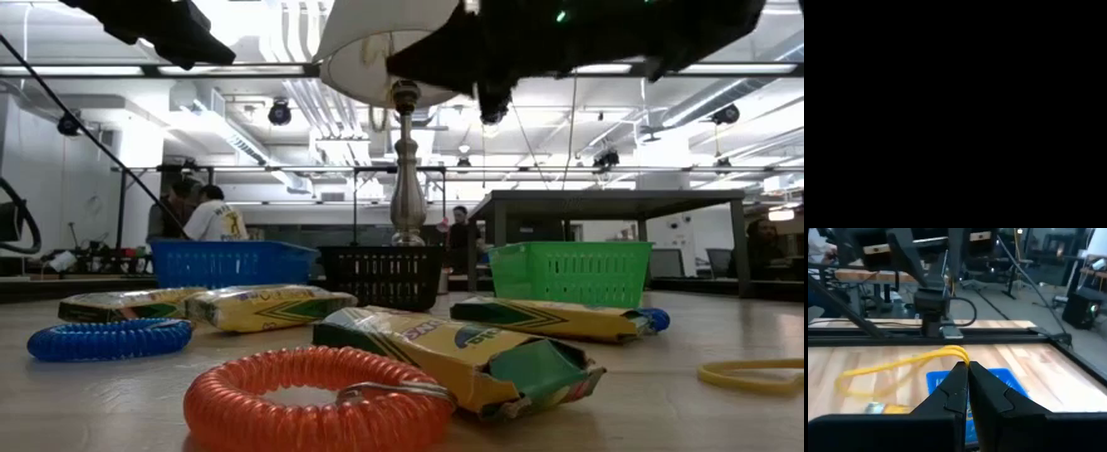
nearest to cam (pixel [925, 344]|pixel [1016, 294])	Pixel [925, 344].
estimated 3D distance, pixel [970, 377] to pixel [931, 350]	44.3 centimeters.
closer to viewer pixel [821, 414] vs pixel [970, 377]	Pixel [970, 377].
